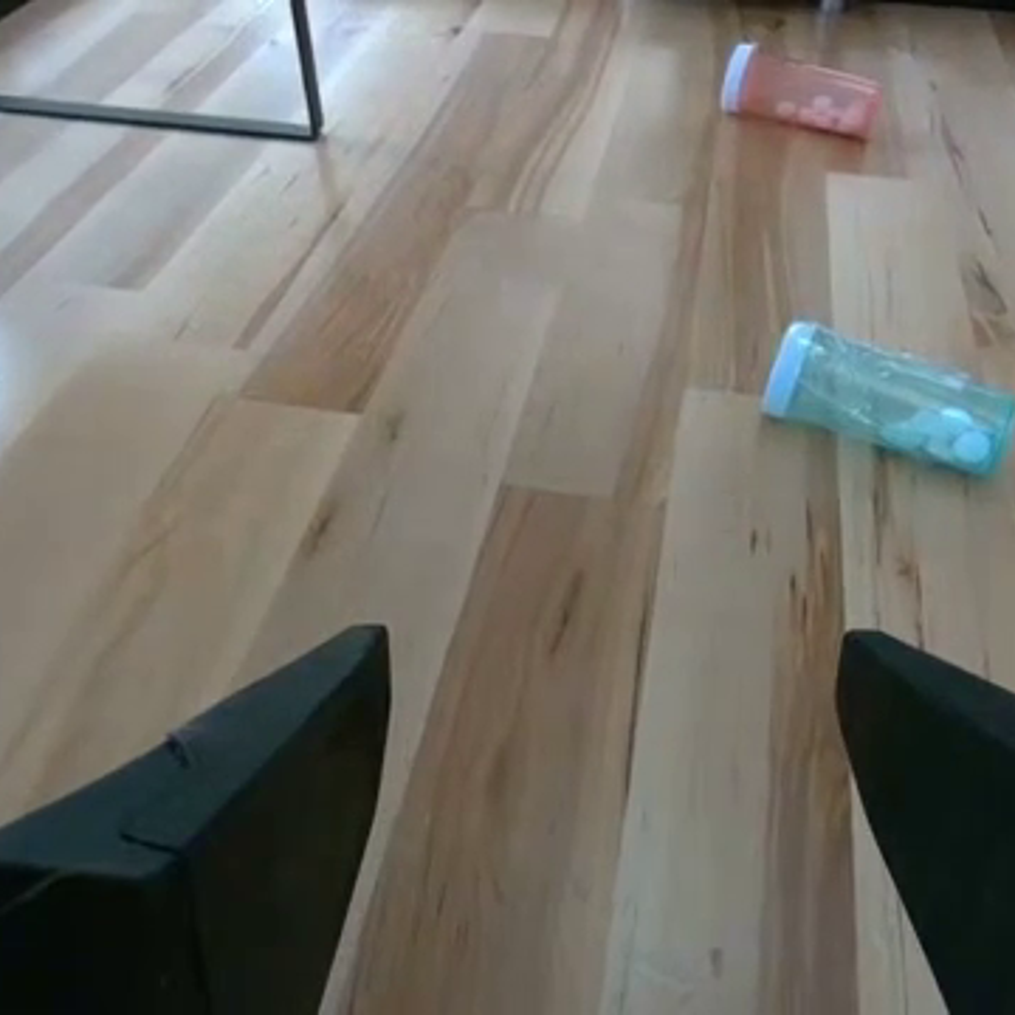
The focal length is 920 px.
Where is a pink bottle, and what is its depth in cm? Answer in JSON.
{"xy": [799, 94], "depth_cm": 37.8}
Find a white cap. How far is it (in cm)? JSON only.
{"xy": [748, 46], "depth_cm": 37.9}
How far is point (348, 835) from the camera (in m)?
0.09
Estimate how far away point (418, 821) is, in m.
0.18
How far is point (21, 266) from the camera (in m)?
0.30
